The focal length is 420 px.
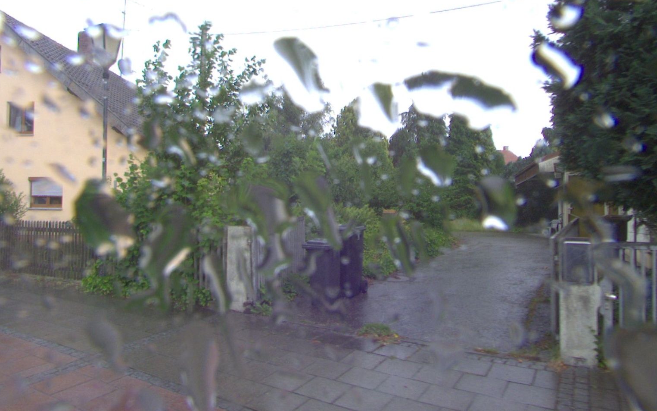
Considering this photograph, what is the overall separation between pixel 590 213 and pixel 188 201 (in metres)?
10.5

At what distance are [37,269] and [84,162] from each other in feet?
26.4

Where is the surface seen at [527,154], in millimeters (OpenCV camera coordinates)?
(13337, -3271, 28365)

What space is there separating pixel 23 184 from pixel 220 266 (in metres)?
13.5

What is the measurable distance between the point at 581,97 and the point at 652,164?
46.2 inches

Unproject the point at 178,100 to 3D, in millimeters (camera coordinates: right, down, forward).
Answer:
(-2265, -1513, 6335)

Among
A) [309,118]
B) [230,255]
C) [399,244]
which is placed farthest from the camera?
[309,118]

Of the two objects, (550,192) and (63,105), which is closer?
(63,105)

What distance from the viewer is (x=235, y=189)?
7.34 m

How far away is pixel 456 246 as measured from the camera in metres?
13.8

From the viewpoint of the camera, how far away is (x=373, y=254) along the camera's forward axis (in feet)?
29.5

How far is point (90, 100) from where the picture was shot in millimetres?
14340

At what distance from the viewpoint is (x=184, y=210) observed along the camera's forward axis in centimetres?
664

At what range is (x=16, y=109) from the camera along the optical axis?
15559 mm

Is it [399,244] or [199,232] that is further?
[399,244]

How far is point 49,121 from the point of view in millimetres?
15142

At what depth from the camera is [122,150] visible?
14800mm

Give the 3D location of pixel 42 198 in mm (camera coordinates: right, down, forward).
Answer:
(-10690, -269, 15712)

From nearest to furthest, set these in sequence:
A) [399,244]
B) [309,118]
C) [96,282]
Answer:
[96,282] → [399,244] → [309,118]

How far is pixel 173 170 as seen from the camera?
6.69m

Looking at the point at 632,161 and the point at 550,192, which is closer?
the point at 632,161

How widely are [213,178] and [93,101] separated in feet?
32.5

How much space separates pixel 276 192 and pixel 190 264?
25.6 ft
